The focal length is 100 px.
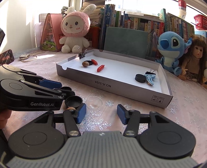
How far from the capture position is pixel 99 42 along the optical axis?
0.55m

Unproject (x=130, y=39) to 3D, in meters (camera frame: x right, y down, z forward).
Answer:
(0.138, -0.210, 0.427)

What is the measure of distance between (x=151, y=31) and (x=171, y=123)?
1.740 feet

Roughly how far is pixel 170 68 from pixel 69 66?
0.41m

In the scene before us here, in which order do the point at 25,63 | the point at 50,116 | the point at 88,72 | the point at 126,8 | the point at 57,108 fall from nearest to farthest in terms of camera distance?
the point at 50,116
the point at 57,108
the point at 88,72
the point at 25,63
the point at 126,8

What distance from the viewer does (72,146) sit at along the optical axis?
43mm

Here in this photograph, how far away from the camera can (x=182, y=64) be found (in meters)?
0.33

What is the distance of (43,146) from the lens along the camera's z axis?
0.126 feet

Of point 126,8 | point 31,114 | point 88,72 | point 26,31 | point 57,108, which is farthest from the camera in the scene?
point 126,8

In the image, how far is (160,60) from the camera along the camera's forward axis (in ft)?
1.31

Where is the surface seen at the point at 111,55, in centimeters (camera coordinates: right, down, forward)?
(4.1, -11.6, 40.2)

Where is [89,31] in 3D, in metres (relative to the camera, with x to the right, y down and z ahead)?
(-0.076, -0.305, 0.520)

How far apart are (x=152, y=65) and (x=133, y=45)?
151 mm

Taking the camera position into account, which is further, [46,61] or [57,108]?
[46,61]

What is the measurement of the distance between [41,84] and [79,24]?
377mm

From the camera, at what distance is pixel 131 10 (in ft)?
1.86

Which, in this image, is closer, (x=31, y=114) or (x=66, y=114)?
(x=66, y=114)

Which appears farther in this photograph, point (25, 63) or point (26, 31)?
point (26, 31)

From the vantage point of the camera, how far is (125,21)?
461 millimetres

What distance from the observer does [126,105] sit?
0.590 ft

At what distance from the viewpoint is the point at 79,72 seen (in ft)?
0.72

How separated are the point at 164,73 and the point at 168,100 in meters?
0.13

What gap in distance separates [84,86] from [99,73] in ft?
0.26
